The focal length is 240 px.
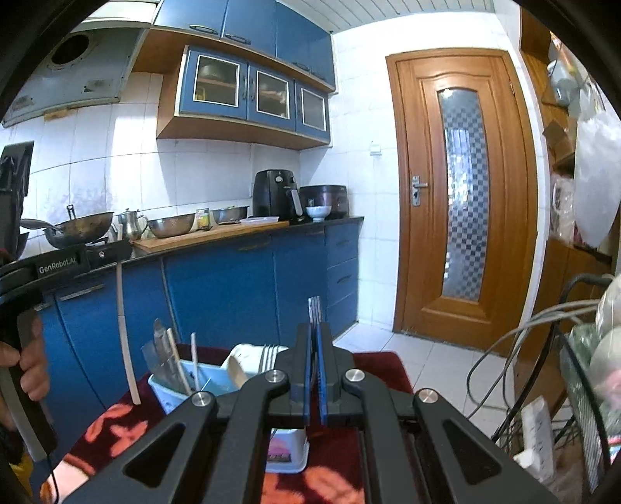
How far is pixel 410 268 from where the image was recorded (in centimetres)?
143.4

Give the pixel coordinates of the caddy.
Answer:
[175,392]

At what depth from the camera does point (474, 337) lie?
4.028 ft

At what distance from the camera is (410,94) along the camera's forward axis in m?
1.11

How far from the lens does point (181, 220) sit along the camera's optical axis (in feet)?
2.55

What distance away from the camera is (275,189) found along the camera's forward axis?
120.6cm

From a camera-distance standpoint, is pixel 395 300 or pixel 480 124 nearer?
pixel 480 124

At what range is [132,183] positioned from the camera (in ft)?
2.83

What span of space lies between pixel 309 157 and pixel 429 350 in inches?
63.99

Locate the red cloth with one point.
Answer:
[117,423]

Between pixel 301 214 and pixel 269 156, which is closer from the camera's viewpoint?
pixel 301 214

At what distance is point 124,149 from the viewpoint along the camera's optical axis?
2.560ft

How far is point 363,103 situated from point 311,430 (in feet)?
5.74

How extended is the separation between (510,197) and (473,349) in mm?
983

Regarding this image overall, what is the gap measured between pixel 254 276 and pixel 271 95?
3.305 ft

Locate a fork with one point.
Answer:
(314, 310)

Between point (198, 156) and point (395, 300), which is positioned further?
point (395, 300)

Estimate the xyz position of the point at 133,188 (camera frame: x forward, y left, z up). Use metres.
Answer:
(0.873, 0.869, 0.396)

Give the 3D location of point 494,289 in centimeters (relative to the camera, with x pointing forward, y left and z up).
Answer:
(110.6, -108.5, -12.0)

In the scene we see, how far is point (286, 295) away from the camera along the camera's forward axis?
1117mm
